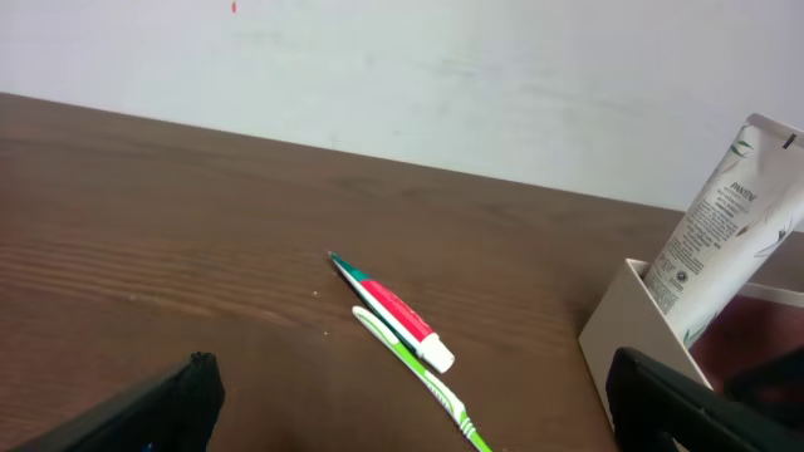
Input: Compared with the tube at (738, 224), does the toothpaste at (415, 332) have more room between it and the photo's top edge?
Output: yes
Input: If rows were numbered upward starting from the bottom edge, which of the green toothbrush at (450, 402) or the tube at (738, 224) would be in a lower-numbered row?
Output: the green toothbrush
Input: If every pixel's x is replaced by the image width minus x, which side of the green toothbrush at (450, 402) does the tube at (738, 224) land on, right or left?
Output: left
Input: If the tube at (738, 224) were moved slightly leftward in the frame, would it get farther from the toothpaste at (415, 332) in the image?
Output: no
Input: Would a line sliding down from the top of the photo reach the green toothbrush at (450, 402) before the toothpaste at (415, 332)?
Output: no
